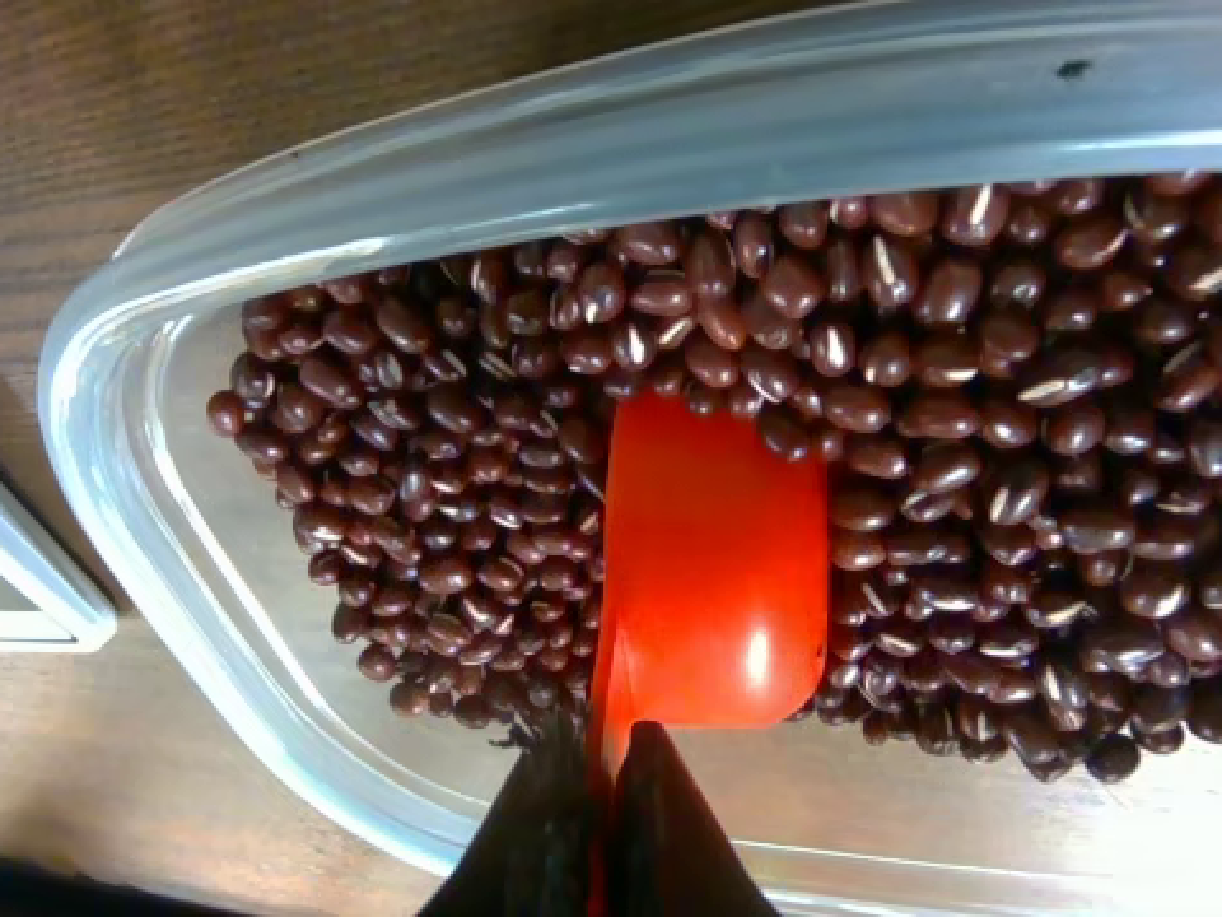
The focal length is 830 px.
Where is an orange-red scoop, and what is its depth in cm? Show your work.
Position in the image: (716, 508)
Edge pixels: (705, 725), (726, 415)
Size in the image = √((726 - 705)² + (725 - 415)²) = 311 px
True size ≈ 4.2 cm
Distance from the camera = focal length · true size / size in the image = 830 · 4.2 / 311 = 11.2 cm
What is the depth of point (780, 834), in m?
0.241
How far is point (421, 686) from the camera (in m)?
0.146
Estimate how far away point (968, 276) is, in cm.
8.4
